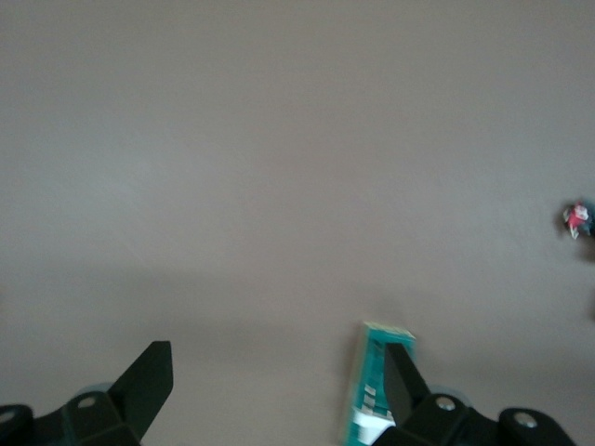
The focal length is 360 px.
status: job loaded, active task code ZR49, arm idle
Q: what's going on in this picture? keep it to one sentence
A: a robot's black gripper fingers are over a plain greyish surface, with a teal and white box-like item by the right finger and a small colourful wrapped-looking item at the right edge.
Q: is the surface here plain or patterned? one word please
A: plain
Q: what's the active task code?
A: the active task code is ZR49.
Q: How far does the point located at [376, 395] sit to either side of the jaws, in cm? No need to be exact. Just the number. Positive means left.
A: -8
Q: If the end effector travels 28 centimeters straight along where it's pointed, does it stop short of the point located at [376, 395]? (Y/N)
A: N
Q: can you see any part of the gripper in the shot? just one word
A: yes
Q: For alignment with the point located at [376, 395], how much vertical motion in the tool frame does the gripper need, in cm? No need to be exact. Just the number. Count up as positive.
A: -10
